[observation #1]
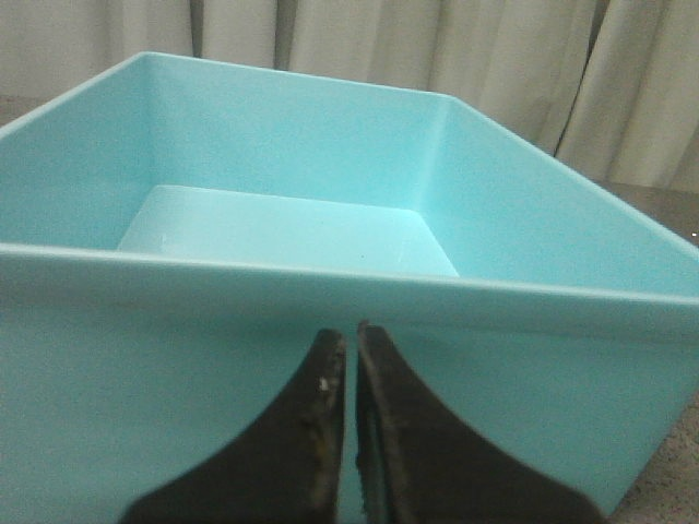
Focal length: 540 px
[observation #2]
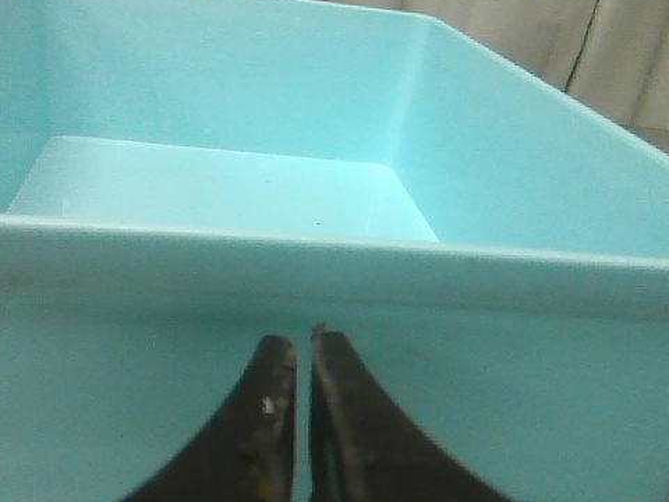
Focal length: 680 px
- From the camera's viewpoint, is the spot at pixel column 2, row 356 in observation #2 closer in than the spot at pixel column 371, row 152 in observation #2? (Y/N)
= Y.
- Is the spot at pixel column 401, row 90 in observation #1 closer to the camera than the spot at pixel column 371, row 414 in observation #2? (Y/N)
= N.
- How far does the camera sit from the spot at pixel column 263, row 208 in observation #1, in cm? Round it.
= 41
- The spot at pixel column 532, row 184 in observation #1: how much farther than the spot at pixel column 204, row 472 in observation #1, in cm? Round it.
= 23
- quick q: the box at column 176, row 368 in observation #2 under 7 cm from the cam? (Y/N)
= N.
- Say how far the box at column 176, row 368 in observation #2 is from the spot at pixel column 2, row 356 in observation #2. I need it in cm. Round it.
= 3
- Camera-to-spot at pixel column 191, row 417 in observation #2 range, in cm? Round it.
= 16
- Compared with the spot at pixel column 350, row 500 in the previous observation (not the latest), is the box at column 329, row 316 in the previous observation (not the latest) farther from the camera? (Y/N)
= N.
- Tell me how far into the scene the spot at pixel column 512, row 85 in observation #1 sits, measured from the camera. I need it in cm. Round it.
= 61
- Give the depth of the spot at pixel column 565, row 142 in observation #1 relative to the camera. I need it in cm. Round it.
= 65
